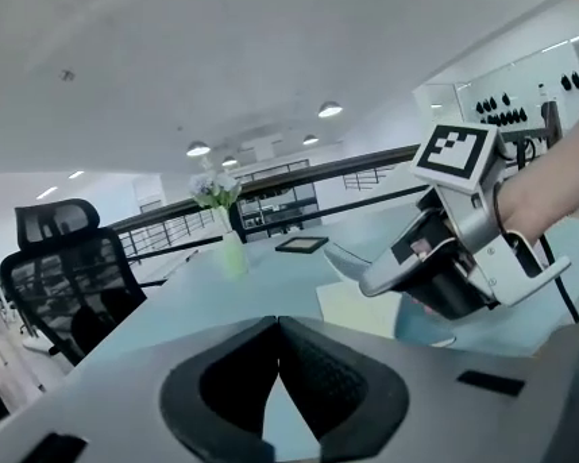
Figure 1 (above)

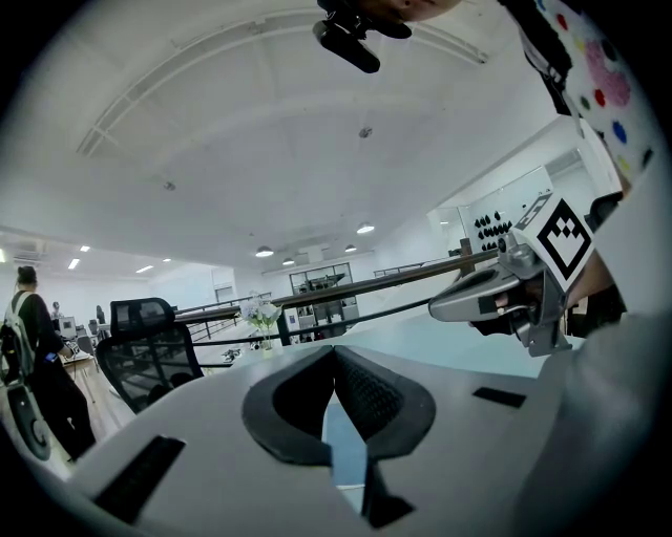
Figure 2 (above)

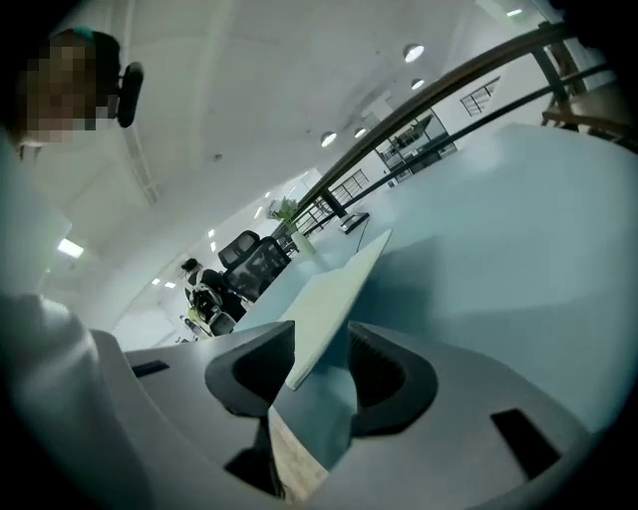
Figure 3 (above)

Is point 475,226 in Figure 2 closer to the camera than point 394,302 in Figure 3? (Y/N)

N

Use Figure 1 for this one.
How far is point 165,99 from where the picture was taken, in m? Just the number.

2.97

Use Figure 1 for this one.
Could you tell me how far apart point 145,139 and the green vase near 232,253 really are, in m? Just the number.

4.45

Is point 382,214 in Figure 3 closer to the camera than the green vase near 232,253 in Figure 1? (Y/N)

Y

